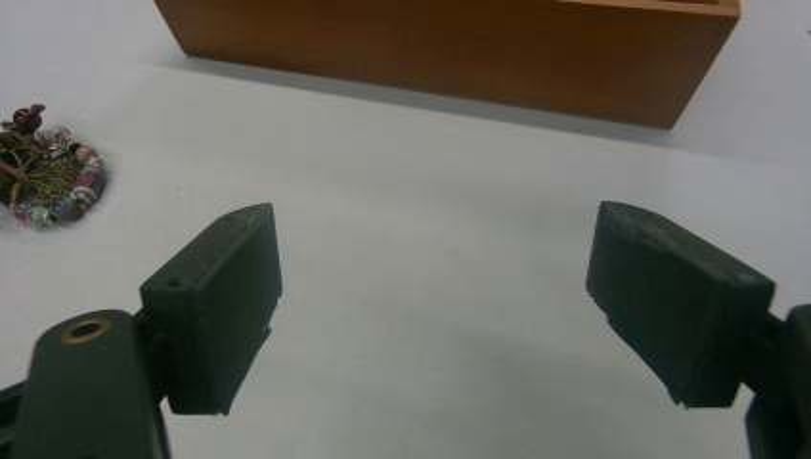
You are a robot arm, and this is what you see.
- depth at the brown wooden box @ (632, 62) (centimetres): 16.3
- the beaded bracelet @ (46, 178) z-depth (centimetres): 18.0
